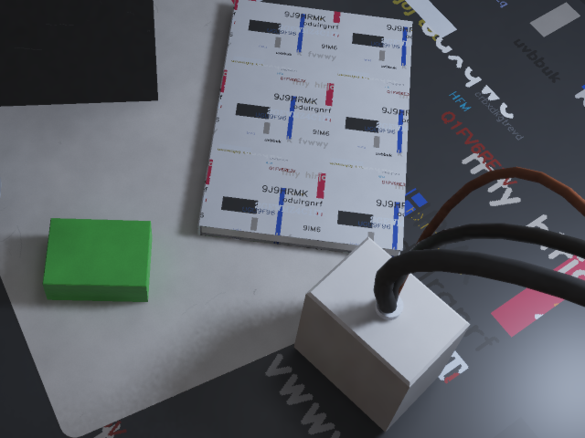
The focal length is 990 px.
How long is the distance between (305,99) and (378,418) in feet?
0.893

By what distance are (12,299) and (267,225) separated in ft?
0.637

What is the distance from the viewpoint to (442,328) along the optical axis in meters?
0.628

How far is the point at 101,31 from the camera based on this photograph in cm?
73.1

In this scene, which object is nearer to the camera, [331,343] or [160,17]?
[331,343]

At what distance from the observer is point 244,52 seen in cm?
82.7

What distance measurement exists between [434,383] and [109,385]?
23.2 cm

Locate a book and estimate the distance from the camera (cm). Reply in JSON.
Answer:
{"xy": [310, 130], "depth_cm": 79.3}

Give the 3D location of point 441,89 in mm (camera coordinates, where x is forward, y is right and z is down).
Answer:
(844, 128, -111)

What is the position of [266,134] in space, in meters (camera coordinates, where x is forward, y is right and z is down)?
(0.787, -0.021, -0.067)

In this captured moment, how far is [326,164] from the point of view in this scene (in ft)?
2.553

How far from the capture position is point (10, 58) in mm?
747

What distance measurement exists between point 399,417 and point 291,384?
8.0 centimetres

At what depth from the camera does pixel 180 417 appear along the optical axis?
2.241ft

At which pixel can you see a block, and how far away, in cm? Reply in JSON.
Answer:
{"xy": [98, 260], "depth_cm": 70.7}

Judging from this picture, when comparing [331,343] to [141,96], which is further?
[141,96]

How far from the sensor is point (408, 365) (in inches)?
24.17

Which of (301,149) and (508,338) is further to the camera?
(301,149)

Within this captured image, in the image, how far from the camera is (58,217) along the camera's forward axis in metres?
0.752
